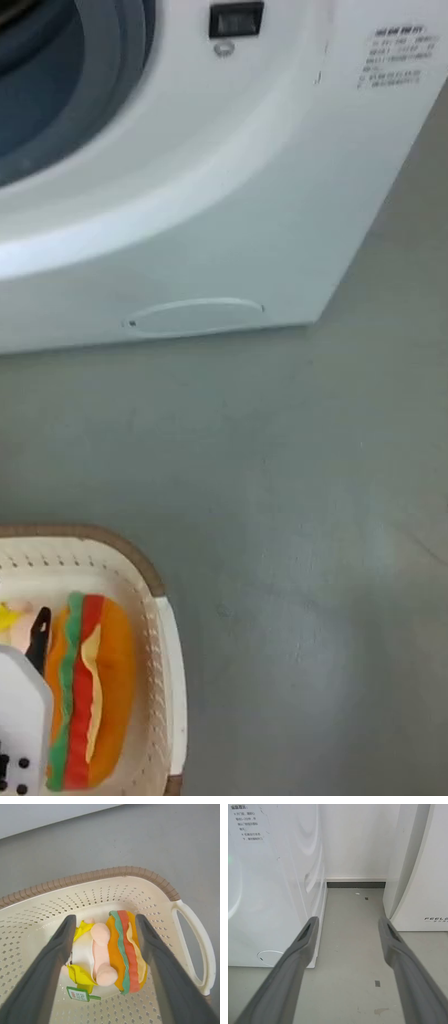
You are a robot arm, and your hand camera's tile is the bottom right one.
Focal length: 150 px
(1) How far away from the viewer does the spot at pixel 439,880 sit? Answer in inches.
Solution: 17 inches.
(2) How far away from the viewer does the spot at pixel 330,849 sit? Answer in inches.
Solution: 30 inches.
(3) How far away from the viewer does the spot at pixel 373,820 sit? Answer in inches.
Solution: 25 inches.
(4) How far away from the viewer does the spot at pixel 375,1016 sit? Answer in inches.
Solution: 17 inches.
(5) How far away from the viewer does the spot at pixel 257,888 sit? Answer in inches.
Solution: 11 inches.
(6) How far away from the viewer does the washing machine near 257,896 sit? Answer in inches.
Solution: 12 inches.
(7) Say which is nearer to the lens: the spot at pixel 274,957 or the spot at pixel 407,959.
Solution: The spot at pixel 407,959.
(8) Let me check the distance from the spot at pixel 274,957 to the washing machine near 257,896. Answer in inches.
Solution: 10 inches.
